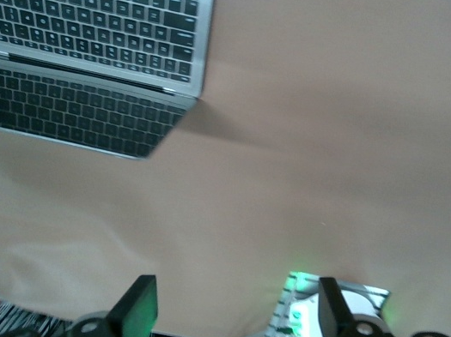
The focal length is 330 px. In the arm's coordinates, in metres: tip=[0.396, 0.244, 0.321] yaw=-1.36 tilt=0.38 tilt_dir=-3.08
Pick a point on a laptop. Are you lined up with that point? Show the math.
Laptop: at (96, 44)
Spot straight below the gripper: (264, 97)
Offset right in the image ≈ -0.213 m
Offset up in the image ≈ 0.071 m
Image right, in the arm's axes = (cos(yaw), sin(yaw)) = (cos(-1.36), sin(-1.36)) = (0.209, -0.978)
Image up, in the arm's axes = (-sin(yaw), cos(yaw)) = (0.978, 0.209)
Move = offset right · image right + offset up · image up = -0.213 · (0.209, -0.978) + 0.071 · (0.978, 0.209) = (0.025, 0.223) m
New position = tip + move = (0.396, 0.244) + (0.025, 0.223) = (0.421, 0.467) m
Length of the move = √(0.025² + 0.223²) = 0.224 m
Lined up (within 0.02 m)? 0.224 ≥ 0.02, so no
